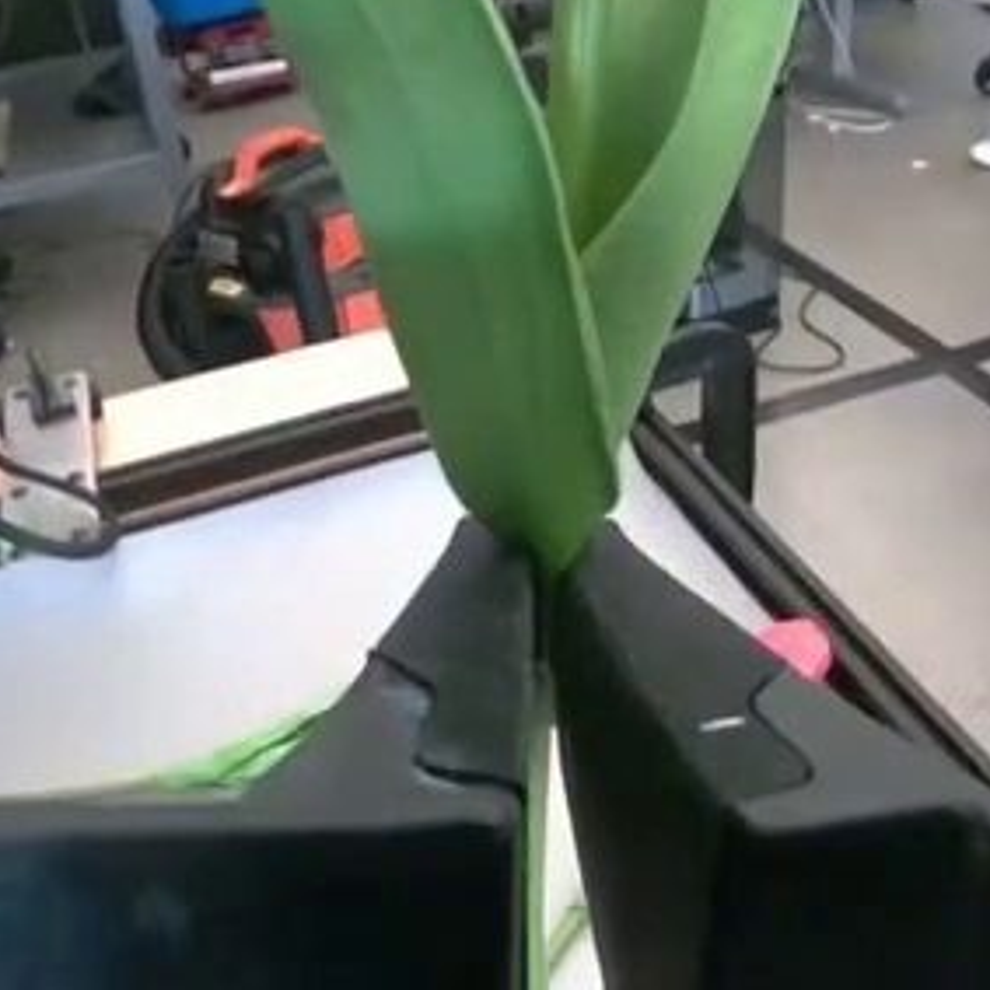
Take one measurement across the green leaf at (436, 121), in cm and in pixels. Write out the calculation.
Real span ≈ 1.7 cm
Endpoints: (337, 161), (522, 88)
Apparent span = sqrt((522 - 337)^2 + (161 - 88)^2) = 199 px
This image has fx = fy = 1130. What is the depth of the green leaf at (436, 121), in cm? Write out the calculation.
Depth = focal length * real span / apparent span = 1130 * 1.7 / 199 = 9.7 cm
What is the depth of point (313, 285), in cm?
175.1
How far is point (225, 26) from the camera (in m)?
3.781
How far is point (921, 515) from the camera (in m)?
1.799
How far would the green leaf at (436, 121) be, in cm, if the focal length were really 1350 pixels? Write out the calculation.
Depth = focal length * real span / apparent span = 1350 * 1.7 / 199 = 11.5 cm
